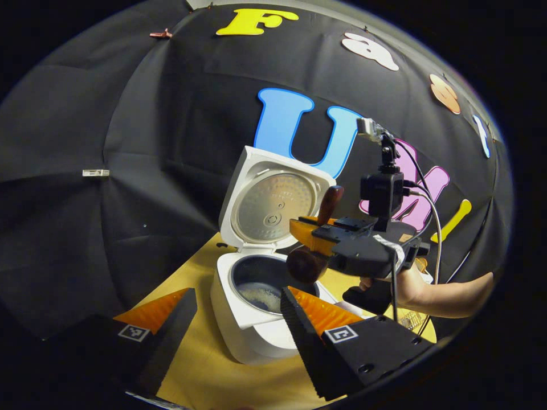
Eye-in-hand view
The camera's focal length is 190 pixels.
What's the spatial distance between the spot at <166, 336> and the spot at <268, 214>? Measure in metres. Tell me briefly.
About 0.352 m apart.

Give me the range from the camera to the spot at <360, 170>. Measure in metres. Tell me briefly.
Roughly 0.532 m.

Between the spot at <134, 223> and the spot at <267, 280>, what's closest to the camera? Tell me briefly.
That would be the spot at <267, 280>.

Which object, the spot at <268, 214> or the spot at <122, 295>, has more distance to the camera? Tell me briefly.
That would be the spot at <122, 295>.

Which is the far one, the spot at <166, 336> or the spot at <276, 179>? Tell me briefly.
I'd go with the spot at <276, 179>.

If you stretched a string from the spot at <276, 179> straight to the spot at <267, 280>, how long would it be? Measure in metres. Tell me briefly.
Close to 0.307 m.

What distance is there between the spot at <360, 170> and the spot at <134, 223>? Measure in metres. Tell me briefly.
roughly 0.828 m

